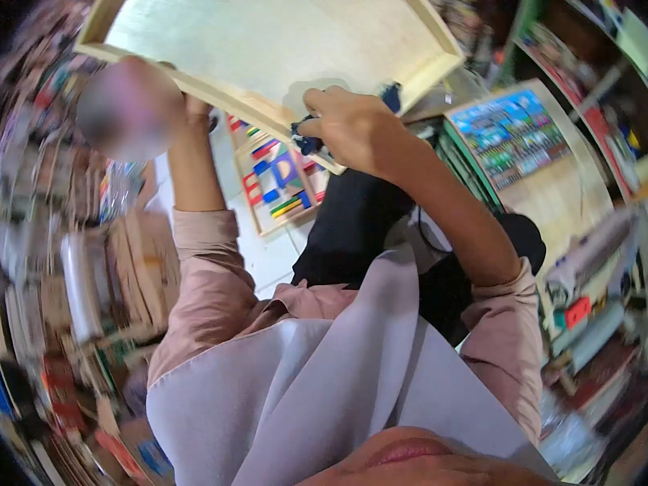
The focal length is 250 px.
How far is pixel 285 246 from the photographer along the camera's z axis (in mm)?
917

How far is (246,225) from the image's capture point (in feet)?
3.163

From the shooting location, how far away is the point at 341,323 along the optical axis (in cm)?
23.0

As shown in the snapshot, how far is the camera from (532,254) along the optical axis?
0.345 metres

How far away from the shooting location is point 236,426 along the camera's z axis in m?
0.128

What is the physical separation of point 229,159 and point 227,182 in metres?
0.102

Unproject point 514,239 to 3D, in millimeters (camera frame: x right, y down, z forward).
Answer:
(374, -8, 384)

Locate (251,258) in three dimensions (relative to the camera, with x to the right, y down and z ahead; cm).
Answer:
(-28.3, 6.0, 94.8)

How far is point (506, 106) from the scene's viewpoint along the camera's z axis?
433mm

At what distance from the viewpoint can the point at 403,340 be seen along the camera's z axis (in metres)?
0.206

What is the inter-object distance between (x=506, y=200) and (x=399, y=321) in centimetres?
41.6

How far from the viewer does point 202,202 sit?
27.7cm

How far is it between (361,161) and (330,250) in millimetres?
267

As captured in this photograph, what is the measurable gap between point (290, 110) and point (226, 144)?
86.3cm

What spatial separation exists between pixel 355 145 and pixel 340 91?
6.9cm

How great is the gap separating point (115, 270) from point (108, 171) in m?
0.684

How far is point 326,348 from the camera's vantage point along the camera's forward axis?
196mm

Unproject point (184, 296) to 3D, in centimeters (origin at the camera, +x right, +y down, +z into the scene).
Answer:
(-15.4, 5.8, 24.0)
